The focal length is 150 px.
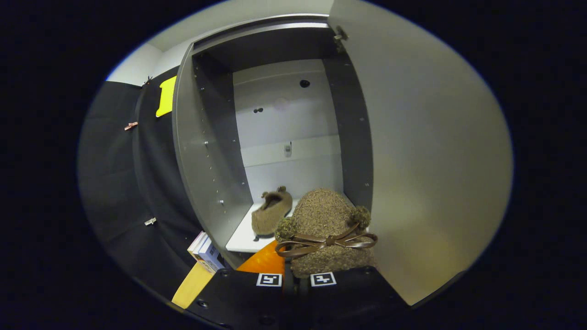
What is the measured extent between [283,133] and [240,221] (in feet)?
1.15

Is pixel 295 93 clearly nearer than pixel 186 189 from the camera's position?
No

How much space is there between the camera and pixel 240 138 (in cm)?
49.4

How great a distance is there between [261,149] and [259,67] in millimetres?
369

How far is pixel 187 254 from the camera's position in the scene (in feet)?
2.21

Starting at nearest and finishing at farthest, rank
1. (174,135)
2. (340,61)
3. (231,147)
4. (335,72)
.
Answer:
(174,135) < (340,61) < (335,72) < (231,147)

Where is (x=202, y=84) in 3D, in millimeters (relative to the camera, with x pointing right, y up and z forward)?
(-241, 253, 264)

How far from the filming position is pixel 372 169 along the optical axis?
26.9 centimetres

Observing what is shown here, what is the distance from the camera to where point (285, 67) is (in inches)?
16.70

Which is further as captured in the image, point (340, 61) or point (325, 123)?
point (325, 123)

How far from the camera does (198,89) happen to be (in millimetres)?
251

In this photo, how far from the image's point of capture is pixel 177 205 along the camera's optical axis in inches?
24.65

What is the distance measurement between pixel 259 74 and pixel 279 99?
0.15 metres

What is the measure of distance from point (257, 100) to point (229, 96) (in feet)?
0.33

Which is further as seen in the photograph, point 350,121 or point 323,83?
point 323,83

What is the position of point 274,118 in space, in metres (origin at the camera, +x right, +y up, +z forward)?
(-0.076, 0.206, 0.477)

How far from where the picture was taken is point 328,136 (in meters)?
0.49

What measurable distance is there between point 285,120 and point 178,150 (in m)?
0.36

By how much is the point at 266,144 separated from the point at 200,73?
0.35 m

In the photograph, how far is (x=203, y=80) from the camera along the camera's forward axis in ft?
0.86

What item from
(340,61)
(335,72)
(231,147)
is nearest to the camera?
(340,61)

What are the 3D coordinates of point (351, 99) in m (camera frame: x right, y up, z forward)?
(0.122, 0.187, 0.293)

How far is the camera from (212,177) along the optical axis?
0.31 meters
